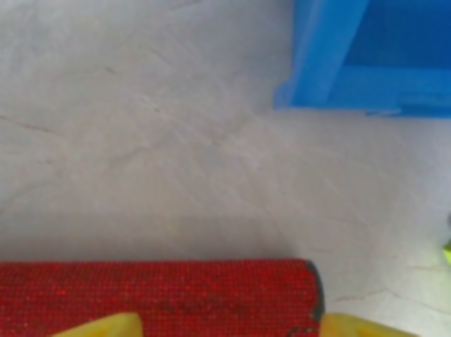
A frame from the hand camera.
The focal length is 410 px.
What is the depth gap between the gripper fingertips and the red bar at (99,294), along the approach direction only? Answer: Approximately 0.062 m.
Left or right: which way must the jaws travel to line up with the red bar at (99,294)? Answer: Left, that's it.
